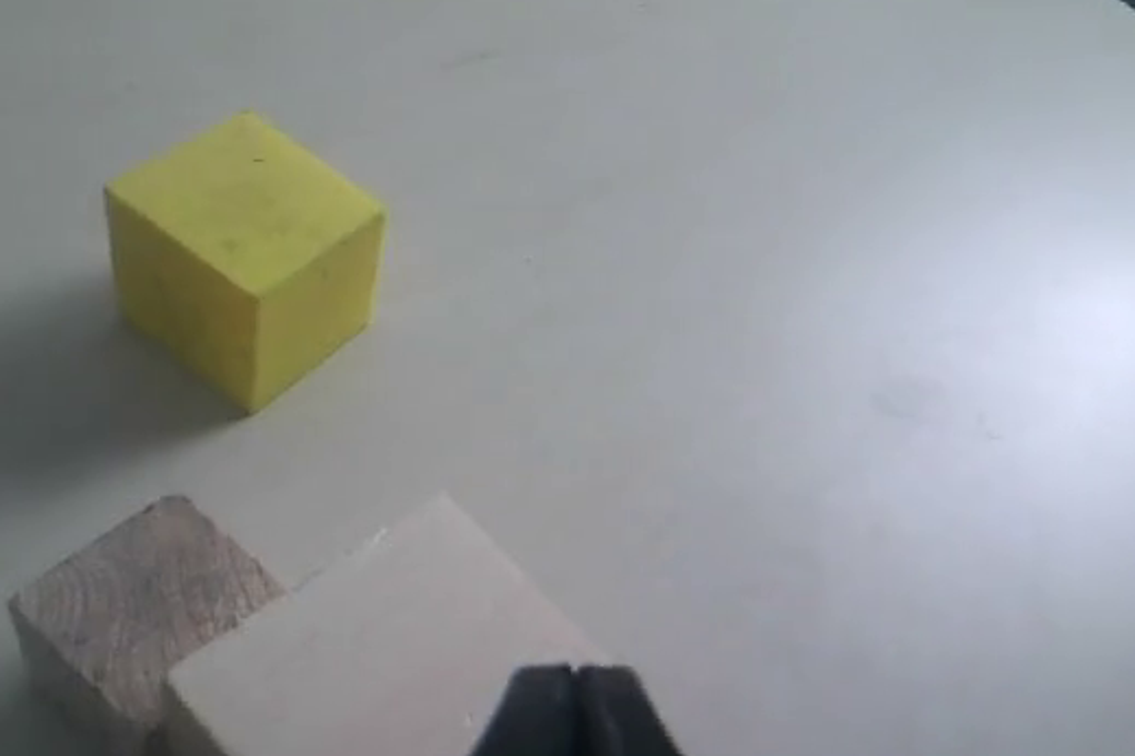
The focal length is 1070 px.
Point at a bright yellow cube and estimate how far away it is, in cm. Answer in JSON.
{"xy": [246, 252], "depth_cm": 31.4}
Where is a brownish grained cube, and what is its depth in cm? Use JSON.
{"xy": [136, 608], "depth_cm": 25.9}
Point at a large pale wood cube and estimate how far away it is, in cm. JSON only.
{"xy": [364, 689], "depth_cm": 23.6}
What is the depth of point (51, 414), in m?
0.337
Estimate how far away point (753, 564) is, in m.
0.380
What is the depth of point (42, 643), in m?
0.254
